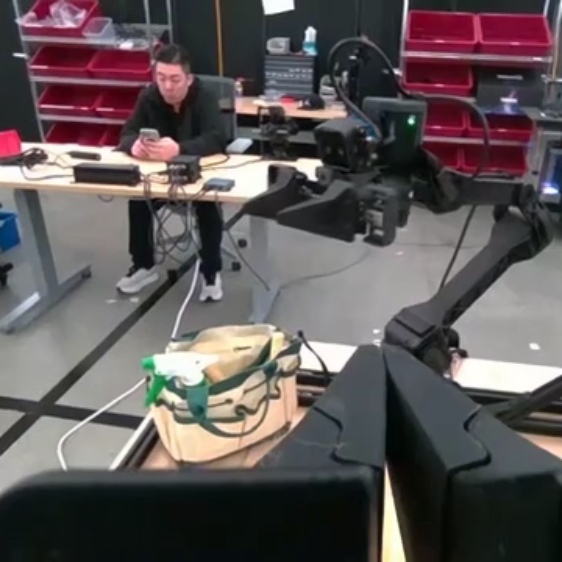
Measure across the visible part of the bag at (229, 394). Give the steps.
Real size ≈ 18.7 cm
Edge pixels: (160, 394), (295, 394)
Size in the image = 295 - 160 = 135 px
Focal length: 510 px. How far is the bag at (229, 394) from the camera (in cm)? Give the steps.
Distance from the camera = focal length · real size / size in the image = 510 · 18.7 / 135 = 70.6 cm
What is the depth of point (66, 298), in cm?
284.8
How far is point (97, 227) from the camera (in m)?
3.819
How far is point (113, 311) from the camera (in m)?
2.741
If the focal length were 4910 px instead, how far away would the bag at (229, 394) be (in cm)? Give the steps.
Distance from the camera = focal length · real size / size in the image = 4910 · 18.7 / 135 = 680.1 cm
